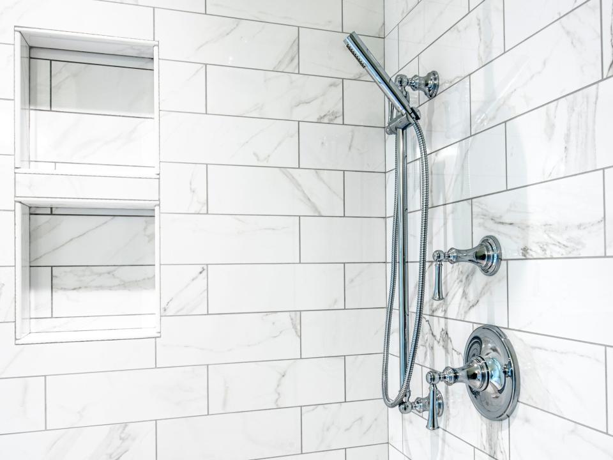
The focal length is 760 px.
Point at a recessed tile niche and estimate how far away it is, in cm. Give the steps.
Position in the image: (86, 186)
Edges: (83, 36), (89, 340)
Size in the image = √((89 − 83)² + (340 − 36)²) = 304 px
Actual size ≈ 62.2 cm
Distance = focal length × actual size ÷ size in the image = 760 × 62.2 ÷ 304 = 155.5 cm
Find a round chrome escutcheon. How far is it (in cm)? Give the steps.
Position in the image: (507, 377)
Edges: (488, 326), (501, 420)
Size in the image = √((501 − 488)² + (420 − 326)²) = 95 px
Actual size ≈ 15.8 cm
Distance = focal length × actual size ÷ size in the image = 760 × 15.8 ÷ 95 = 126.4 cm
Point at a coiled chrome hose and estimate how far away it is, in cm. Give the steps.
Position in the image: (422, 273)
Edges: (394, 406), (417, 122)
Size in the image = √((417 − 394)² + (406 − 122)²) = 285 px
Actual size ≈ 51.2 cm
Distance = focal length × actual size ÷ size in the image = 760 × 51.2 ÷ 285 = 136.5 cm
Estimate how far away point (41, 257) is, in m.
1.54
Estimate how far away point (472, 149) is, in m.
1.36
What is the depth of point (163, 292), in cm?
153.1
